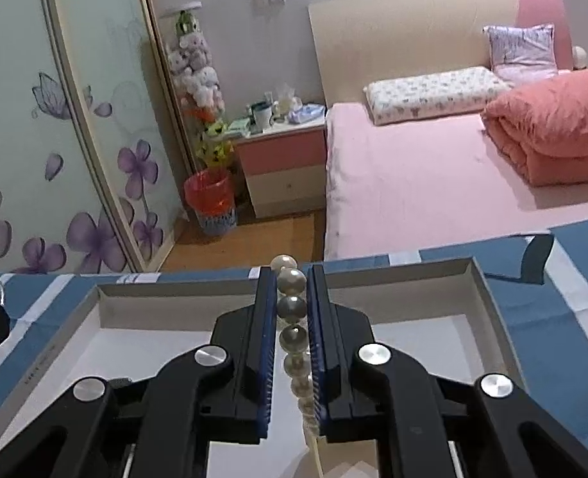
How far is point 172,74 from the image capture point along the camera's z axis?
188.4 cm

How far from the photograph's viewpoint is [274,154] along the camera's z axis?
1.89 meters

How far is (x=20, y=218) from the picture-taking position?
104.8cm

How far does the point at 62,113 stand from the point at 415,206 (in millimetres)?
1282

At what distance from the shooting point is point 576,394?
0.588ft

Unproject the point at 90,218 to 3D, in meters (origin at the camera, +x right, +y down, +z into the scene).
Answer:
(-0.800, -0.058, 1.412)

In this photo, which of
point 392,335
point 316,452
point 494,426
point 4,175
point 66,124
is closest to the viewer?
point 494,426

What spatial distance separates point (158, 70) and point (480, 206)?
5.978 ft

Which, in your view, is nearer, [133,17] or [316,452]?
[316,452]

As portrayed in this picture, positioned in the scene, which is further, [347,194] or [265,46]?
[265,46]

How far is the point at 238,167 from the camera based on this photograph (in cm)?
207.3

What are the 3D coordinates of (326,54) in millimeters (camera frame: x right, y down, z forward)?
(170, -932, 1860)

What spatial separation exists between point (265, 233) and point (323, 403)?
6.164 feet

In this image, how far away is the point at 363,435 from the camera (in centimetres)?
7.5

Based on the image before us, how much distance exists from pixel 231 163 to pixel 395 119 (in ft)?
3.01

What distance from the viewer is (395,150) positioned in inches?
53.44

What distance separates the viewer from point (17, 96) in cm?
102.3

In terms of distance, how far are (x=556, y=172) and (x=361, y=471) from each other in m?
1.02

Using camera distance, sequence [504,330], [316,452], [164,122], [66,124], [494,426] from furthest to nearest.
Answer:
[164,122], [66,124], [504,330], [316,452], [494,426]

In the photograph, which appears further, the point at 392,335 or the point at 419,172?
the point at 419,172

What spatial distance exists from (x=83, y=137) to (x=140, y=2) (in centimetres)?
97.4

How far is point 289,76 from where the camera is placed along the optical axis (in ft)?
6.57

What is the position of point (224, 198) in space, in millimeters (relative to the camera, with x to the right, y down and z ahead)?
(-348, -198, 1944)
